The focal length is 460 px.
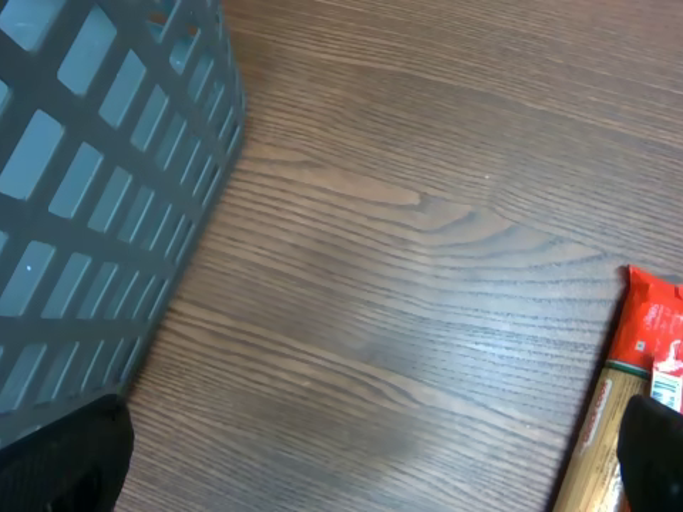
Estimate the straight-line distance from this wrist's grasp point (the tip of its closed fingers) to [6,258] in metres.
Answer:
0.12

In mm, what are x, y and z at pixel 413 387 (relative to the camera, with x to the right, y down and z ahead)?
(47, 86, 300)

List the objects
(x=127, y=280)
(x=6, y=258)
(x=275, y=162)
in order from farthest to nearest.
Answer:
(x=275, y=162) → (x=127, y=280) → (x=6, y=258)

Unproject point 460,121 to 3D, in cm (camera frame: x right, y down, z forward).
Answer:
(8.7, -9.8, 33.2)

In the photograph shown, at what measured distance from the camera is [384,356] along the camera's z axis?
305 millimetres

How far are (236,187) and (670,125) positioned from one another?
31.8 centimetres

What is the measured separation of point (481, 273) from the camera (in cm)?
31.0

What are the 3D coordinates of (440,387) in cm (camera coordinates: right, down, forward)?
(6.5, 8.6, 29.9)

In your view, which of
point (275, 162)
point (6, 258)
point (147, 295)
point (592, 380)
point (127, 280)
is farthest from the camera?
point (275, 162)

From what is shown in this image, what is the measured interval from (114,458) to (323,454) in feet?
0.74

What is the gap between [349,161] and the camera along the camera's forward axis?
33.3cm

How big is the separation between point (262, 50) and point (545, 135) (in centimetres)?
22.1

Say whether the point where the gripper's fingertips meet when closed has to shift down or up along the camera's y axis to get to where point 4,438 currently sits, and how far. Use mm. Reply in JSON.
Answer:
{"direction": "down", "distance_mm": 35}

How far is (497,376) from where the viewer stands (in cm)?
29.7

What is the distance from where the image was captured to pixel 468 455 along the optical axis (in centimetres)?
28.9

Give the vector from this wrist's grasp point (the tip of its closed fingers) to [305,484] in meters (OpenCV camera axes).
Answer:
(-0.028, 0.112, 0.200)

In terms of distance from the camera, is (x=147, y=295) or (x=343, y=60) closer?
(x=147, y=295)

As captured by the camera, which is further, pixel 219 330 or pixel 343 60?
pixel 343 60

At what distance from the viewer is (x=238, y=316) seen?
31.8 cm

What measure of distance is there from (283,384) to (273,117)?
191 mm

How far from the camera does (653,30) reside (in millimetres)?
335

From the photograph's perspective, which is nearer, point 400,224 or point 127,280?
point 127,280

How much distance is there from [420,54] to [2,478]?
1.150 ft

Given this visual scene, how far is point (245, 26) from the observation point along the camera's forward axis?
1.184ft

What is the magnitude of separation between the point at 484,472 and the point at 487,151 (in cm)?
21.7

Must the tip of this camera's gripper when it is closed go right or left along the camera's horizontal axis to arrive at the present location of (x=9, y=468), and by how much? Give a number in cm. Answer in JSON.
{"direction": "left", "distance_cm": 5.1}

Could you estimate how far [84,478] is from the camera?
0.271ft
